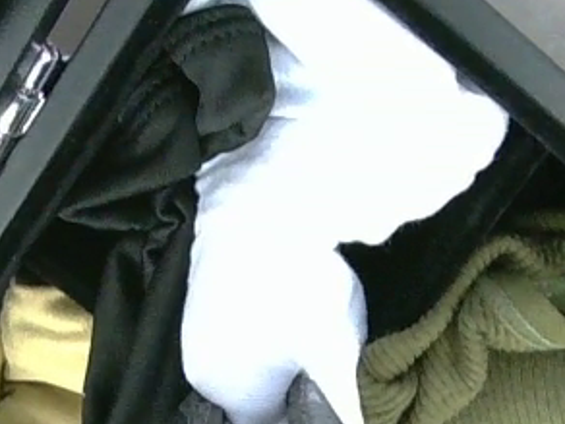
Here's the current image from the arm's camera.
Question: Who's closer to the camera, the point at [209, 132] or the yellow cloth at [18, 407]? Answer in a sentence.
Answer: Out of the point at [209, 132] and the yellow cloth at [18, 407], closest to the camera is the point at [209, 132].

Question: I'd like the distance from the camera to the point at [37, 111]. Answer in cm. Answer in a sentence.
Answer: The camera is separated from the point at [37, 111] by 11.9 centimetres.

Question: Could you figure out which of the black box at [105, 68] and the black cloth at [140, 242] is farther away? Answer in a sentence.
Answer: Comparing the black box at [105, 68] with the black cloth at [140, 242], the object at greater depth is the black cloth.

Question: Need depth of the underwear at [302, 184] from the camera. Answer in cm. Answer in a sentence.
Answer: Relative to the camera, the underwear at [302, 184] sits at a depth of 12.9 centimetres.

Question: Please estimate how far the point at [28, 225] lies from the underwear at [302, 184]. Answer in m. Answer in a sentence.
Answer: The Euclidean distance from the point at [28, 225] to the underwear at [302, 184] measures 0.048 metres.

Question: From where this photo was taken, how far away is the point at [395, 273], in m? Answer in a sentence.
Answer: The estimated depth of the point at [395, 273] from the camera is 0.146 metres.

